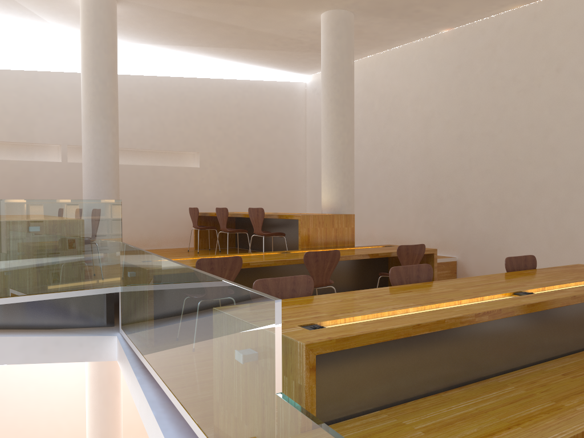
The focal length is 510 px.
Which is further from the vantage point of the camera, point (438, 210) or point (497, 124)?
point (438, 210)

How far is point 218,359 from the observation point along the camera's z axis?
2225mm

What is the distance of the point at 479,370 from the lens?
2.31 m

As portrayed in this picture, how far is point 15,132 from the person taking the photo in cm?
726

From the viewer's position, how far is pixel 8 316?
4199mm

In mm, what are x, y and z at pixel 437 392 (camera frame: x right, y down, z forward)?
(622, 741, 2158)

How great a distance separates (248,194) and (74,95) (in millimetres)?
3306

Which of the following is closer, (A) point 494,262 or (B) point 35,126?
(A) point 494,262

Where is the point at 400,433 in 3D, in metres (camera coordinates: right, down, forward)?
(0.38, 0.75, 1.77)

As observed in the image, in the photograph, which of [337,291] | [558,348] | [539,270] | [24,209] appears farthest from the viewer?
[337,291]

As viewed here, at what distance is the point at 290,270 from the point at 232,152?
13.8ft

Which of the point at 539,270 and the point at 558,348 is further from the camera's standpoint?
the point at 539,270

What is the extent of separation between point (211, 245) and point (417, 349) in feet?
21.5

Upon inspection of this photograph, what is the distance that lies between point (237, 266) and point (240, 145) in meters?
5.51

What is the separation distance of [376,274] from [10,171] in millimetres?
5349

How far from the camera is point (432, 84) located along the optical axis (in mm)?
7203

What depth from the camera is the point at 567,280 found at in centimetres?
322

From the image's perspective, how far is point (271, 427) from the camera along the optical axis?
5.74ft

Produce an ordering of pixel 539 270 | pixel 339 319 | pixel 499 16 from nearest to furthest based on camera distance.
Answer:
pixel 339 319, pixel 539 270, pixel 499 16

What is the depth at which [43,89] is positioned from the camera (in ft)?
24.4

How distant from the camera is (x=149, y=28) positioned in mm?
7185

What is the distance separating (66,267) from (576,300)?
374 cm

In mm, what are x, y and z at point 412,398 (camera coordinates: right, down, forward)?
(496, 737, 2078)
